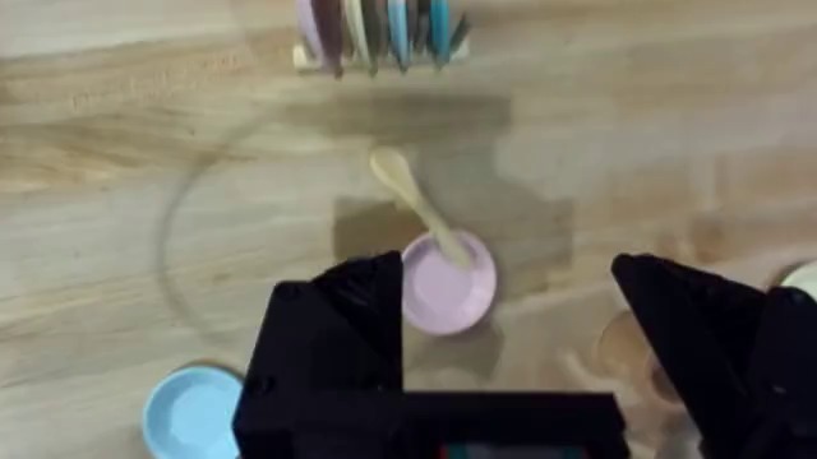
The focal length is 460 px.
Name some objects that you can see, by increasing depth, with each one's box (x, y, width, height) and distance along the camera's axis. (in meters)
colored plate: [296, 0, 30, 62]; 0.253 m
colored plate: [388, 0, 22, 69]; 0.257 m
colored plate: [311, 0, 31, 75]; 0.262 m
colored plate: [430, 0, 21, 64]; 0.266 m
dish rack: [292, 0, 178, 78]; 0.274 m
light blue plate: [143, 366, 98, 93]; 0.349 m
wooden spoon: [370, 148, 102, 121]; 0.357 m
brown cup: [594, 311, 89, 100]; 0.359 m
pink plate: [402, 231, 95, 104]; 0.362 m
brown cup: [768, 260, 41, 28]; 0.403 m

